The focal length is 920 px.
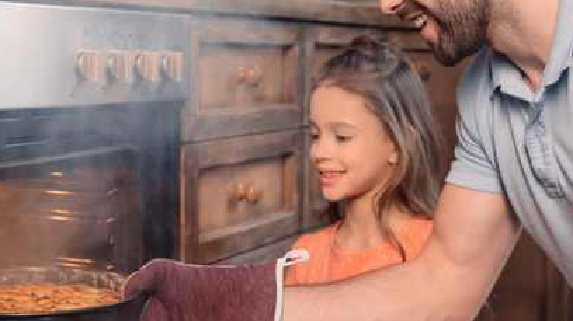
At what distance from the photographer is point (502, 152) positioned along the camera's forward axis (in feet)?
4.36

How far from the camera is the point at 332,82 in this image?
1746 millimetres

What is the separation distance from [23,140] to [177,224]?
1.21 feet

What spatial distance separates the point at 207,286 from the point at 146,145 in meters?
0.30

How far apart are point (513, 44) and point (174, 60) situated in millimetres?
504

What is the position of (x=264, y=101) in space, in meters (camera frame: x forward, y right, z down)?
(1.77, -0.04, -0.11)

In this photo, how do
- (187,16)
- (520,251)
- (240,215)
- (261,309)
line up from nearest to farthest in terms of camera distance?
1. (261,309)
2. (187,16)
3. (240,215)
4. (520,251)

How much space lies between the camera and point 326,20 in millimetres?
1895

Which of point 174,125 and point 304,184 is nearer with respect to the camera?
point 174,125

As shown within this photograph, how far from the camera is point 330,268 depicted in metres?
1.74

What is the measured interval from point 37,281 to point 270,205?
66 centimetres

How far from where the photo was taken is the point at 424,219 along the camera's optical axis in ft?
5.72

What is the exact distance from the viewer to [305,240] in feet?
5.96

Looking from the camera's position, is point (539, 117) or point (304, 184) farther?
point (304, 184)

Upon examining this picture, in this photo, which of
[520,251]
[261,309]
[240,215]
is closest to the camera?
[261,309]

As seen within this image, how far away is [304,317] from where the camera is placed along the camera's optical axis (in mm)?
1285

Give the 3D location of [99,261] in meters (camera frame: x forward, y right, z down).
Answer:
(1.40, -0.28, 0.15)

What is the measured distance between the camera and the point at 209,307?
1200 mm

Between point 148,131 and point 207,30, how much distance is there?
209 millimetres

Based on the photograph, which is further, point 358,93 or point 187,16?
point 358,93

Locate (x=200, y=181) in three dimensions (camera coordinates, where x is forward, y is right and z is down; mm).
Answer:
(1567, -147, 36)

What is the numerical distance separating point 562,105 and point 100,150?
64 centimetres

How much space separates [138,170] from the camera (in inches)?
54.4
